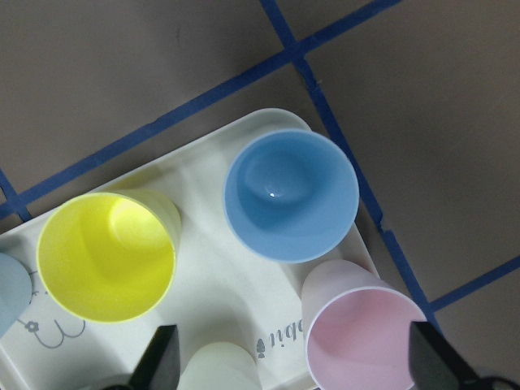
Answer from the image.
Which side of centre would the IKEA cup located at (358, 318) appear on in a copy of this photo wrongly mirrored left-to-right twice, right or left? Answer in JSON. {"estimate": "right"}
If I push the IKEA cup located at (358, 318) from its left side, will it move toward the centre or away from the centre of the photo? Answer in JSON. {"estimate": "away from the centre"}
